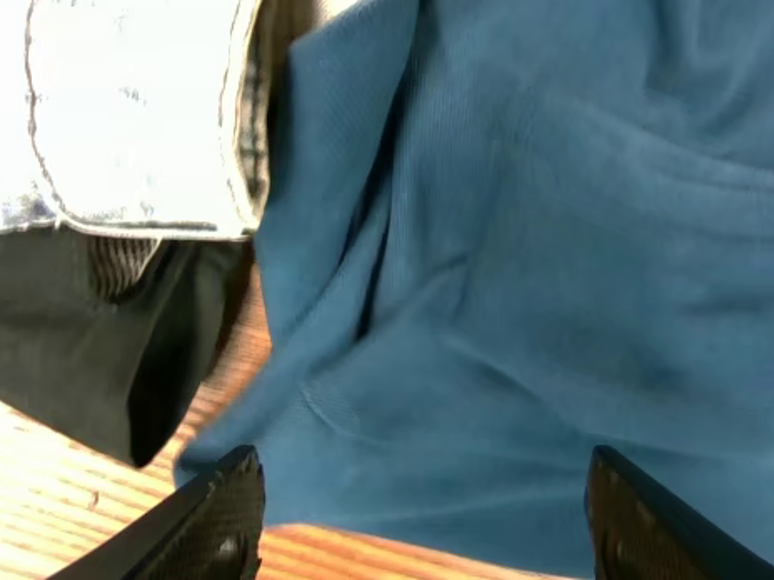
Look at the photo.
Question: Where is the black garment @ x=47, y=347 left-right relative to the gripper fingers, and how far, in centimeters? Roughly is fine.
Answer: Estimate: 10cm to the left.

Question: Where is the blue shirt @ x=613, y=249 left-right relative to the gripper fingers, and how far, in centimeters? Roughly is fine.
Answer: Estimate: 7cm to the right.

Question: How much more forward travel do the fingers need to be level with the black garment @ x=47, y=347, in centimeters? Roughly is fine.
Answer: That'd be 5cm.

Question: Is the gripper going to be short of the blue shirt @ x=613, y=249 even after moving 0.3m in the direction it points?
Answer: No.

